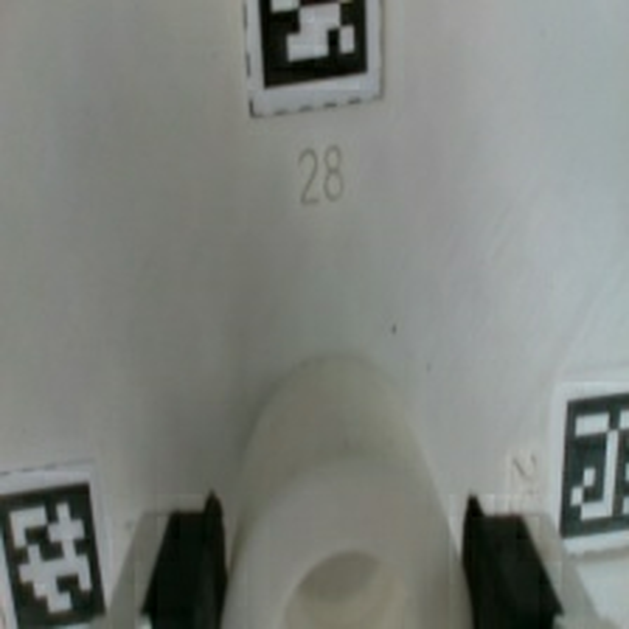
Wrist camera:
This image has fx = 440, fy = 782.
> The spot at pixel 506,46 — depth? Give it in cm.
around 15 cm
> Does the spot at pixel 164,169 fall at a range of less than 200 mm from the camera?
yes
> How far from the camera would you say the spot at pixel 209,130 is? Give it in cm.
around 15 cm
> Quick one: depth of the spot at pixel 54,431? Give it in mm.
around 155 mm
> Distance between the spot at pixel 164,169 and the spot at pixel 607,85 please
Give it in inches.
around 6 in
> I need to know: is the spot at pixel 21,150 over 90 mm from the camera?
yes
